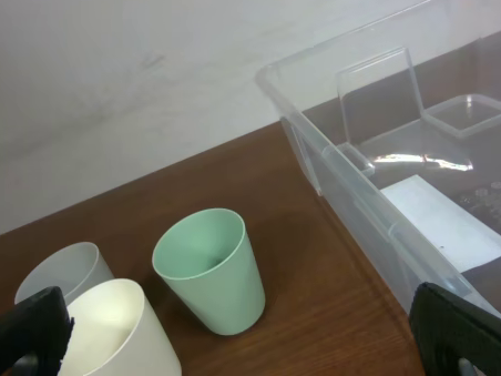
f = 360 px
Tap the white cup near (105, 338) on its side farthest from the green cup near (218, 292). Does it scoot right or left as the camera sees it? right
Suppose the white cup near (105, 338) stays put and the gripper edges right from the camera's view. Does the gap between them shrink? no
